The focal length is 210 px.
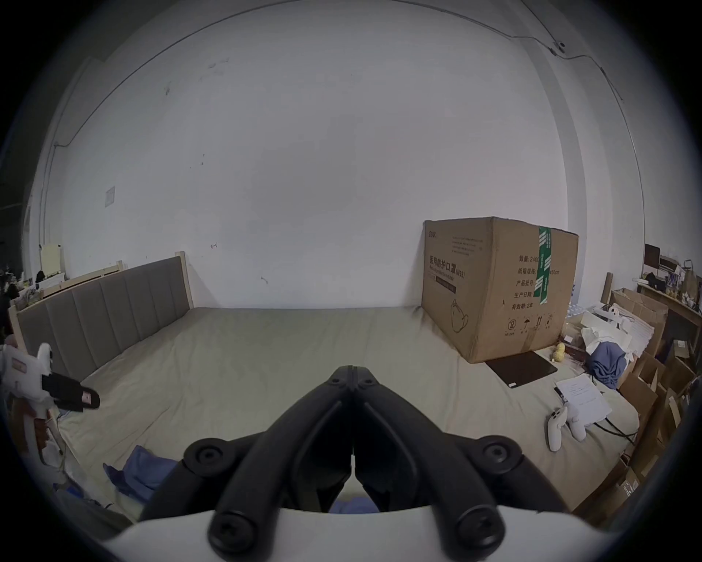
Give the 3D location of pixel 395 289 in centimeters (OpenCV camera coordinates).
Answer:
(26.2, 4.5, 119.4)

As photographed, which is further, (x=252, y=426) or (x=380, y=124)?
(x=380, y=124)

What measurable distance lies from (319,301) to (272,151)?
91.9cm

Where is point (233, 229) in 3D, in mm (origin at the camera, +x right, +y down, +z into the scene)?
(-695, -305, 1083)

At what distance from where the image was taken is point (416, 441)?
52 millimetres

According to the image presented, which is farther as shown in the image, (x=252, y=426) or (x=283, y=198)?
(x=283, y=198)

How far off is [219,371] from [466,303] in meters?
0.90

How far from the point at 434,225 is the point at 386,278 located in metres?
0.40

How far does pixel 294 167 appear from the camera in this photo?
39.86 inches

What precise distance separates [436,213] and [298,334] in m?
0.97

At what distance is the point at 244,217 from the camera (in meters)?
1.07

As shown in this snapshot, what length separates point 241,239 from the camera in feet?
3.61

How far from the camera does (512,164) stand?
3.224 ft

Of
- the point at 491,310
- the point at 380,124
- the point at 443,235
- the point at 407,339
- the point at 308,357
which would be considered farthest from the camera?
the point at 380,124

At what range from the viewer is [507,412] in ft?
1.23

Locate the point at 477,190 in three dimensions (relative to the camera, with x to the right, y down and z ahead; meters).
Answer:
(0.775, -0.560, 1.046)

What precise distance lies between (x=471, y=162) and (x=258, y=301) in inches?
61.62

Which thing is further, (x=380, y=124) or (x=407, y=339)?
(x=380, y=124)

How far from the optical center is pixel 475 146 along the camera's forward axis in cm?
97.0

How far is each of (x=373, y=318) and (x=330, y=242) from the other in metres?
0.47

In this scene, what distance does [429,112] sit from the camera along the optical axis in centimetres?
92.1

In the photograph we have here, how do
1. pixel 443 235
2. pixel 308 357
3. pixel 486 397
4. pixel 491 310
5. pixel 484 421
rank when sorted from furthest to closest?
1. pixel 443 235
2. pixel 308 357
3. pixel 491 310
4. pixel 486 397
5. pixel 484 421

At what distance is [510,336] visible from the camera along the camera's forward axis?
0.59m
